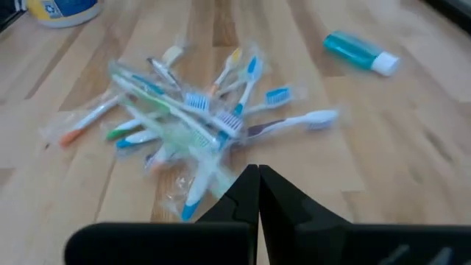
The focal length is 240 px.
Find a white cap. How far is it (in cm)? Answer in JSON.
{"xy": [385, 65], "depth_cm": 27.4}
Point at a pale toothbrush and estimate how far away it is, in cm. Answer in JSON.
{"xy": [128, 126], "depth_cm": 24.0}
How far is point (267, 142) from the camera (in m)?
0.230
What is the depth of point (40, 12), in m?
0.382
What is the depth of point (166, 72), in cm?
27.8
